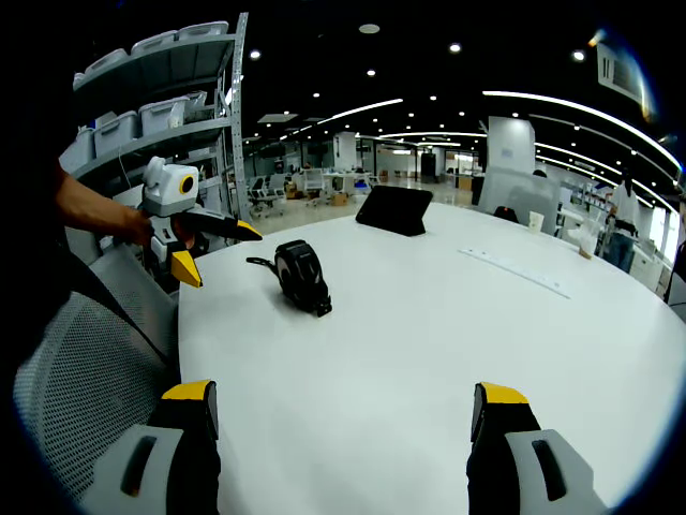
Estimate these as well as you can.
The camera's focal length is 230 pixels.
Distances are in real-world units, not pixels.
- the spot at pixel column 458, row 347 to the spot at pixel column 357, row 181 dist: 4912 mm.
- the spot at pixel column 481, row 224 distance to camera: 703 mm.
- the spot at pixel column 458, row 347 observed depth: 230 mm.
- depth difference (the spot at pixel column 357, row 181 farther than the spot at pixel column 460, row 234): 4083 mm.
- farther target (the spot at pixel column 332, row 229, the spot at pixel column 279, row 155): The spot at pixel column 279, row 155.
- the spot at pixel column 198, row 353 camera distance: 227 mm.
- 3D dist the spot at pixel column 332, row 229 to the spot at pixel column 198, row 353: 507 mm.
